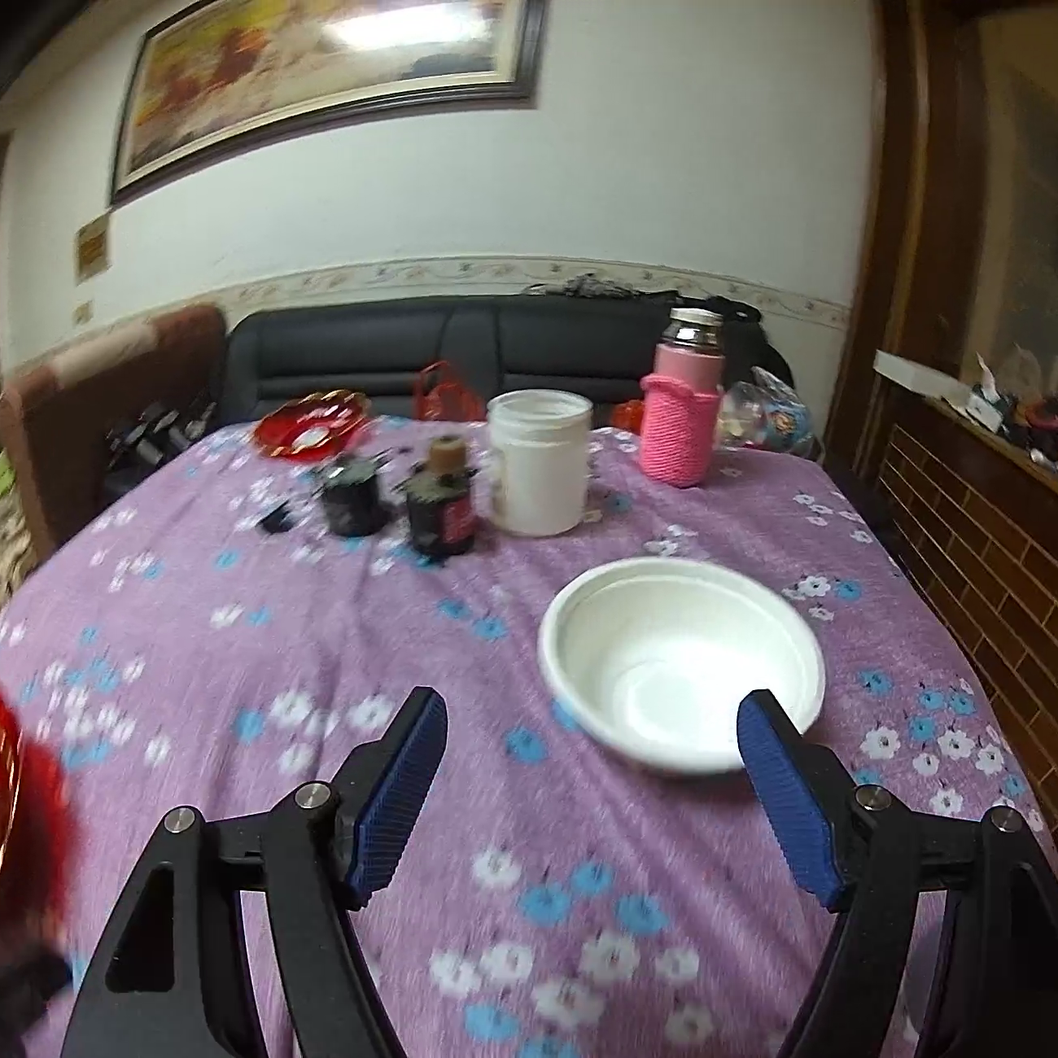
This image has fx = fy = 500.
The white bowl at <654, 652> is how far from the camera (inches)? 12.0 inches.
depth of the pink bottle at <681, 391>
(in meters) 0.465 meters.
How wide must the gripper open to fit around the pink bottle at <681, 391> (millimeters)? 77 millimeters.
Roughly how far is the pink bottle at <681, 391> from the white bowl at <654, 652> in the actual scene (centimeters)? 27.9 centimeters.
